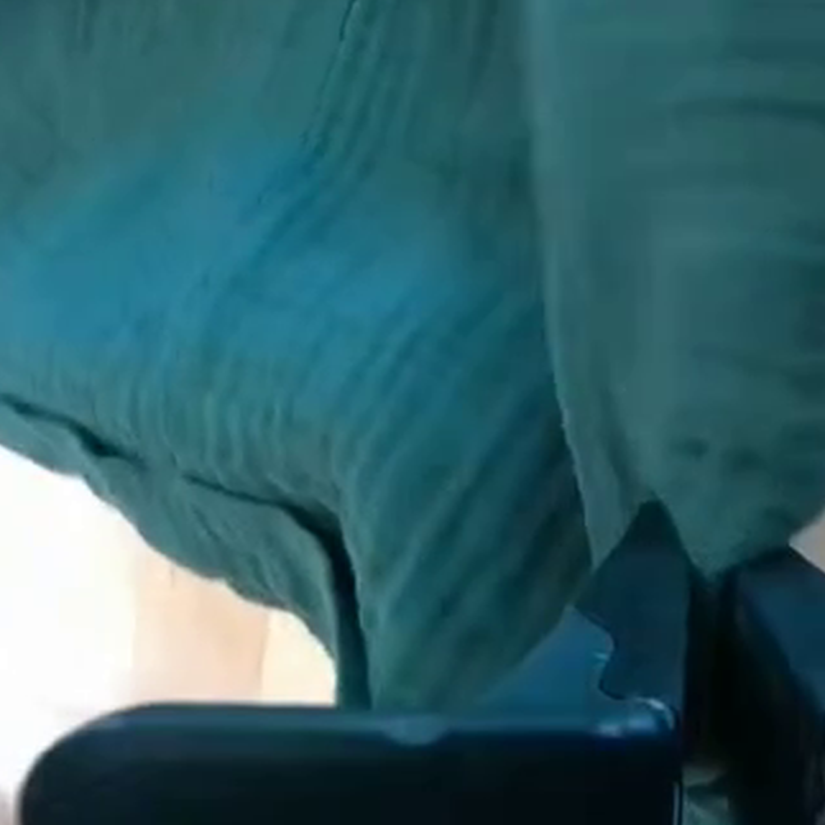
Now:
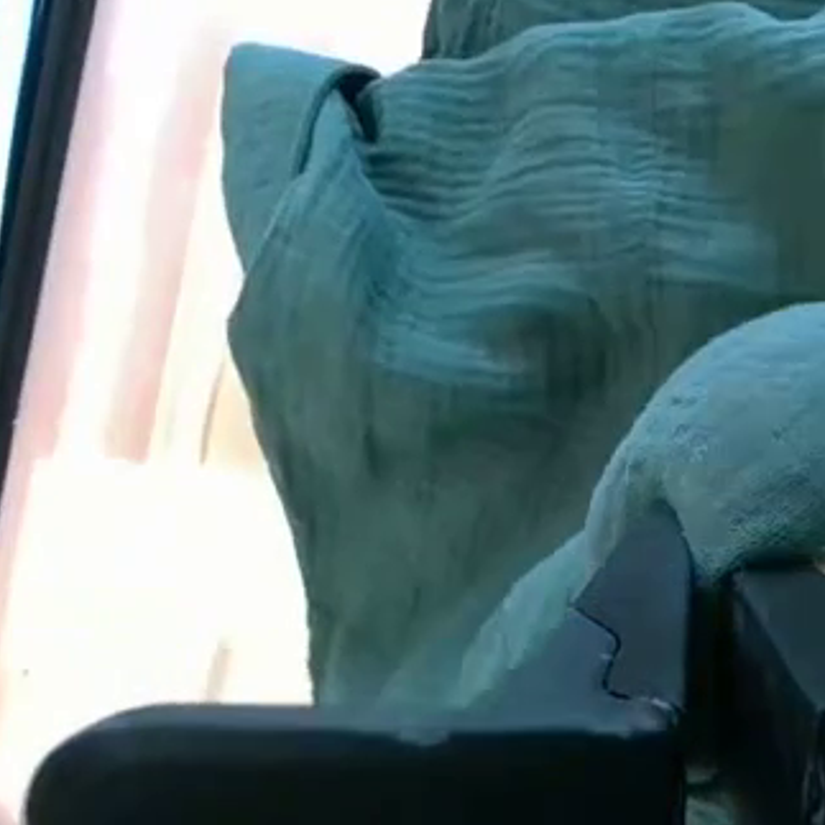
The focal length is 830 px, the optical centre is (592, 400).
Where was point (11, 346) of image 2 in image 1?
out of view
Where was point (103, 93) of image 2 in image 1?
out of view
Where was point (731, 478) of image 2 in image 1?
moved
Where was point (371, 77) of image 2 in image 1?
out of view
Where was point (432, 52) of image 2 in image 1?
out of view
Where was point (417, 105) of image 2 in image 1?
out of view
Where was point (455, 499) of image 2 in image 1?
out of view
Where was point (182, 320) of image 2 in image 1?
out of view
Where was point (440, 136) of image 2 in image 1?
out of view
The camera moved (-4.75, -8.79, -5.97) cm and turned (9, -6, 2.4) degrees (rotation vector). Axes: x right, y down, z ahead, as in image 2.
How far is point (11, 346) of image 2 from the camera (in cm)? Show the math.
Match in image 1: out of view, so can't triangulate
Depth by eye ≈ 48.5 cm
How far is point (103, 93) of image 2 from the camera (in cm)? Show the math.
Match in image 1: out of view, so can't triangulate
Depth by eye ≈ 47.0 cm
